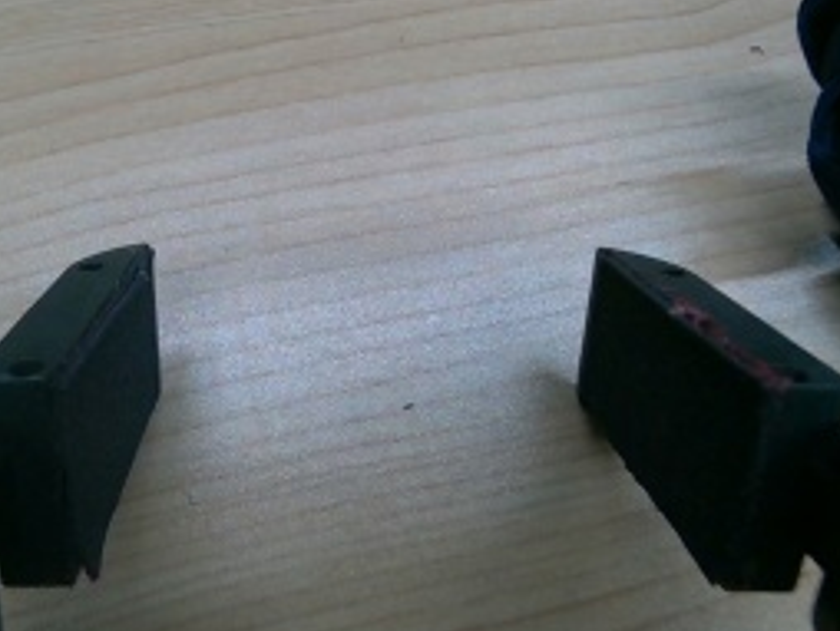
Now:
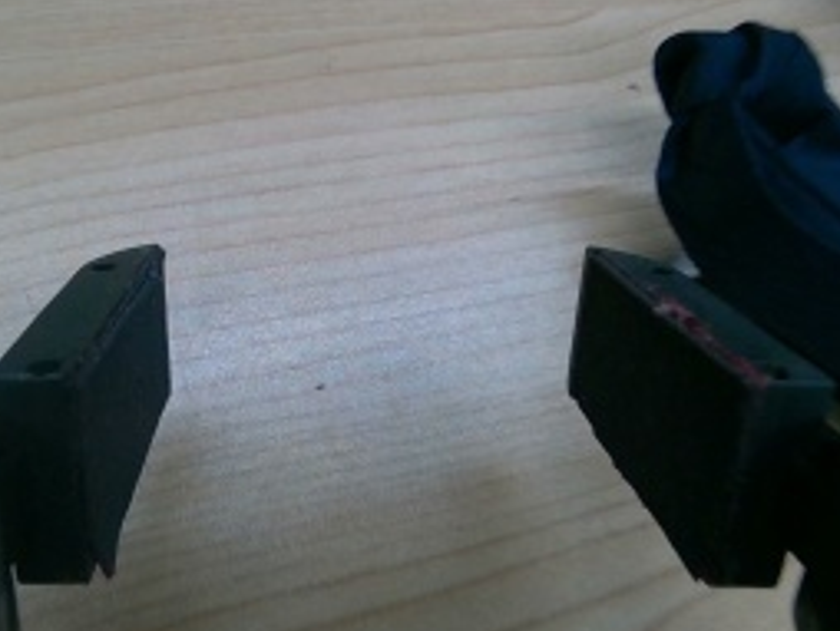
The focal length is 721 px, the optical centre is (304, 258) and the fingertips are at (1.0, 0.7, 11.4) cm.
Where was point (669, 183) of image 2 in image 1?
[825, 157]
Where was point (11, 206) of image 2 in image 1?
[58, 205]
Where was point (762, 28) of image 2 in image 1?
out of view
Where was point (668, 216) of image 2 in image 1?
[824, 197]
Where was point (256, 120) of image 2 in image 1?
[324, 102]
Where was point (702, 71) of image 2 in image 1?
out of view
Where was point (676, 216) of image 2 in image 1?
[836, 196]
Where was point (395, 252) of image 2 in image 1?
[488, 248]
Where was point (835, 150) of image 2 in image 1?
out of view
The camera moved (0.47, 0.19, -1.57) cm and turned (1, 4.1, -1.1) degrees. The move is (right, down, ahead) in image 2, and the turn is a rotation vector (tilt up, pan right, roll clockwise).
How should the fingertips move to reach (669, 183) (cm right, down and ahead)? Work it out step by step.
Match in image 1: (825, 157)
Lens distortion: small
Corrected for the turn = (825, 157) rotated by (-1, -4.1, 1.1) degrees = (751, 183)
Shift in x = 751 - 669 = 82 px
Pixels from centre = 751 - 304 = 447 px
Depth = (focal length * move right - pixels from centre * move ahead) / shift = (721 * 0.47 - 447 * (-1.57)) / 82 = (338.87 - (-701.79)) / 82 = 1040.66 / 82 = 12.7 cm
Right of the camera = (x - centre x) * depth / focal length = (669 - 304) * 12.7 / 721 = 6.4 cm
Down from the camera = (y - centre y) * depth / focal length = (183 - 258) * 12.7 / 721 = -1.3 cm
From the fingertips = (right, down, depth) - fingertips = (6.4, -1.3, 12.7) - (1.0, 0.7, 11.4) = (5.4, -2.0, 1.3) cm
Between the fingers? no
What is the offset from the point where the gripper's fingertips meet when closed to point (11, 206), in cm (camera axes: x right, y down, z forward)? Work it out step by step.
Match in image 1: (58, 205)
Lens distortion: small
Corrected for the turn = (58, 205) rotated by (-1, -4.1, 1.1) degrees = (0, 211)
Shift in x = 0 - 11 = -11 px
Pixels from centre = 0 - 304 = -304 px
Depth = (focal length * move right - pixels from centre * move ahead) / shift = (721 * 0.47 - (-304) * (-1.57)) / (-11) = (338.87 - 477.28) / (-11) = -138.41 / (-11) = 12.6 cm
Right of the camera = (x - centre x) * depth / focal length = (11 - 304) * 12.6 / 721 = -5.1 cm
Down from the camera = (y - centre y) * depth / focal length = (206 - 258) * 12.6 / 721 = -0.9 cm
From the fingertips = (right, down, depth) - fingertips = (-5.1, -0.9, 12.6) - (1.0, 0.7, 11.4) = (-6.1, -1.6, 1.2) cm
Between the fingers? no
